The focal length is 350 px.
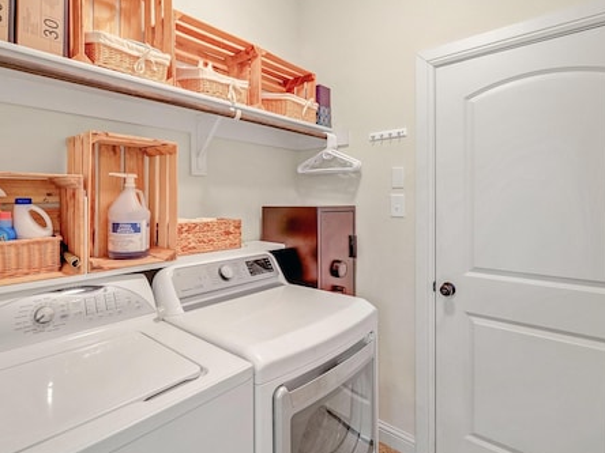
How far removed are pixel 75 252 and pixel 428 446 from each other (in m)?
1.93

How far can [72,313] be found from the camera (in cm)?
108

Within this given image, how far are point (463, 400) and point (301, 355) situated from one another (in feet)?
4.01

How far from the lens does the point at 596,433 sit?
5.28 feet

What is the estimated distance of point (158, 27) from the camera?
1342 millimetres

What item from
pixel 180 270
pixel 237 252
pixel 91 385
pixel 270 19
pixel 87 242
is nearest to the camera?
pixel 91 385

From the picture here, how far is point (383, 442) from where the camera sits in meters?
2.14

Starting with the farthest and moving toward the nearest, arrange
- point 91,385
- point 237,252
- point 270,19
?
1. point 270,19
2. point 237,252
3. point 91,385

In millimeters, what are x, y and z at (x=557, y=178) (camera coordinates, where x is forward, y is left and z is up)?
(1605, -1079, 215)

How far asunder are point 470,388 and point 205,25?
215cm

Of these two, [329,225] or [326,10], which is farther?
[326,10]

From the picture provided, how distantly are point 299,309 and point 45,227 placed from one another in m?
0.97

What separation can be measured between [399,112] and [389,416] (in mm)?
1702

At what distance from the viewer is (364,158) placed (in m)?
2.11

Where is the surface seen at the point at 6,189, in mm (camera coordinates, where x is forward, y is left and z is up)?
(1122, 1021, 129)

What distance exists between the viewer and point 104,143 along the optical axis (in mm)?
1329

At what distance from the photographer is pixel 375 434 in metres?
1.51

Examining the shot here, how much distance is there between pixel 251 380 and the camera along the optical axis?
98 centimetres

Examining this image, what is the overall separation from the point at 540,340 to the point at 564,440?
1.34 ft

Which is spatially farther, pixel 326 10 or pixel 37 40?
pixel 326 10

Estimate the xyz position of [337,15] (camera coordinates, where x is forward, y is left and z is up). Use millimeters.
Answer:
(2174, -210, 1347)

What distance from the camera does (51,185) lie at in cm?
122
